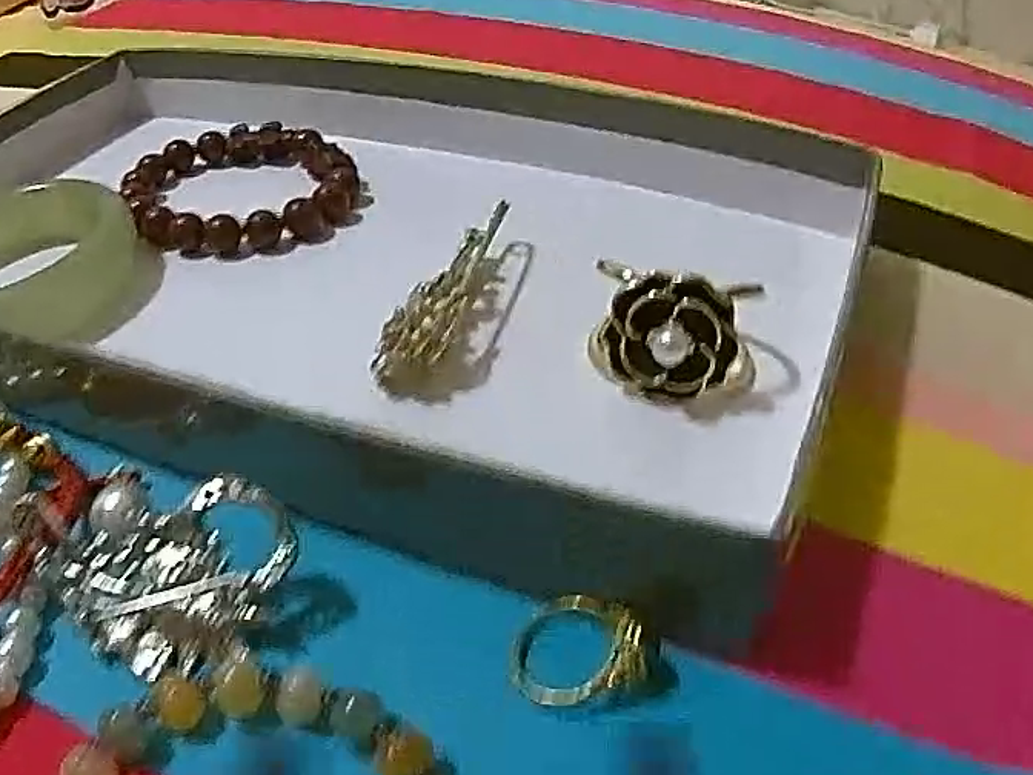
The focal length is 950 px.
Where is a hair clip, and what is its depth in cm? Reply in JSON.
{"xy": [457, 320], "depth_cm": 22.5}
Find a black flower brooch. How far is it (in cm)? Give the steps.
Position in the image: (674, 342)
Edges: (597, 327), (745, 346)
Apparent size = √((745 - 597)² + (346 - 327)²) = 149 px
Actual size ≈ 3.3 cm
Depth = focal length · actual size / apparent size = 950 · 3.3 / 149 = 21.0 cm
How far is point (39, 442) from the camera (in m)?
0.202
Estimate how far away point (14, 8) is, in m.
1.183
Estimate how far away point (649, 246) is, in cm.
25.8
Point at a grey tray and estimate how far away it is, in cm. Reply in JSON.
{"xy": [740, 491], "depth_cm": 19.1}
